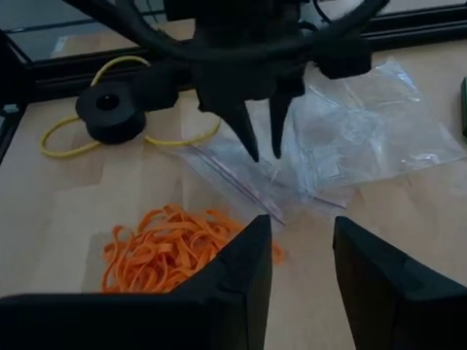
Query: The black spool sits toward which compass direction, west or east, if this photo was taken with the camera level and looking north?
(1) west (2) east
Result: (1)
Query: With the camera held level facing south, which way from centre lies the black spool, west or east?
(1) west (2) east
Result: (2)
